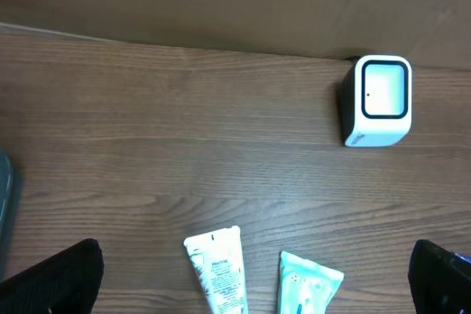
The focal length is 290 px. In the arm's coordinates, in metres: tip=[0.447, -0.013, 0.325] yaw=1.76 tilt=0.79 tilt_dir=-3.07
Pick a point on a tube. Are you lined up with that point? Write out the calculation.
Tube: pixel (215, 246)
Going straight down, the gripper lands at: (219, 252)
Error right in the image ≈ -0.006 m
Error up in the image ≈ 0.007 m
Image right, in the arm's axes = (cos(yaw), sin(yaw)) = (cos(1.76), sin(1.76)) = (-0.188, 0.982)
Image up, in the arm's axes = (-sin(yaw), cos(yaw)) = (-0.982, -0.188)
Move = error right × image right + error up × image up = -0.006 × (-0.188, 0.982) + 0.007 × (-0.982, -0.188) = (-0.006, -0.007) m
Target = tip + move = (0.447, -0.013) + (-0.006, -0.007) = (0.441, -0.020) m
Length of the move = √((-0.006)² + (-0.007)²) = 0.009 m
Lined up (within 0.02 m)? 0.009 < 0.02, so yes
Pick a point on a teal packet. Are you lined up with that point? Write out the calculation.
Teal packet: pixel (310, 281)
Going straight down, the gripper lands at: (219, 252)
Error right in the image ≈ 0.122 m
Error up in the image ≈ -0.036 m
Image right, in the arm's axes = (cos(yaw), sin(yaw)) = (cos(1.76), sin(1.76)) = (-0.188, 0.982)
Image up, in the arm's axes = (-sin(yaw), cos(yaw)) = (-0.982, -0.188)
Move = error right × image right + error up × image up = 0.122 × (-0.188, 0.982) + (-0.036) × (-0.982, -0.188) = (0.012, 0.127) m
Target = tip + move = (0.447, -0.013) + (0.012, 0.127) = (0.459, 0.114) m
Length of the move = √(0.012² + 0.127²) = 0.128 m
Lined up (within 0.02 m)? 0.128 ≥ 0.02, so no
